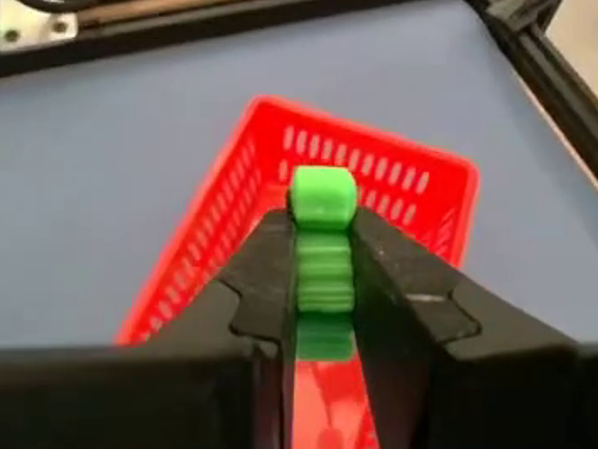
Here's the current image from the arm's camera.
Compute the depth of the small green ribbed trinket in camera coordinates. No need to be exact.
10 centimetres
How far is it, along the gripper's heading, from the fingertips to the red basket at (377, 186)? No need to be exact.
16 centimetres
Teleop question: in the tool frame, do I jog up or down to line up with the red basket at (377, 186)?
down
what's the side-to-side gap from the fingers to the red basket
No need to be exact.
right 5 centimetres
